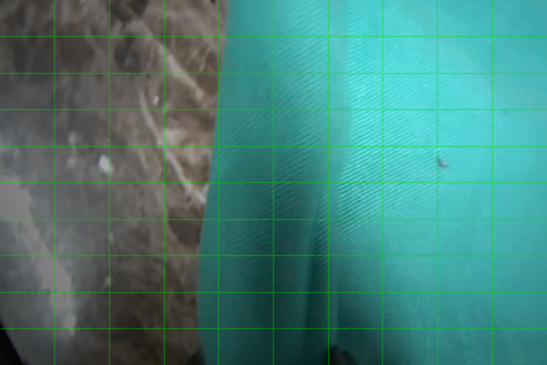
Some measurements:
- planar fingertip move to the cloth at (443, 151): Right: 6.6 cm / up: 5.0 cm.
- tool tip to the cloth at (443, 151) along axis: 4.4 cm.
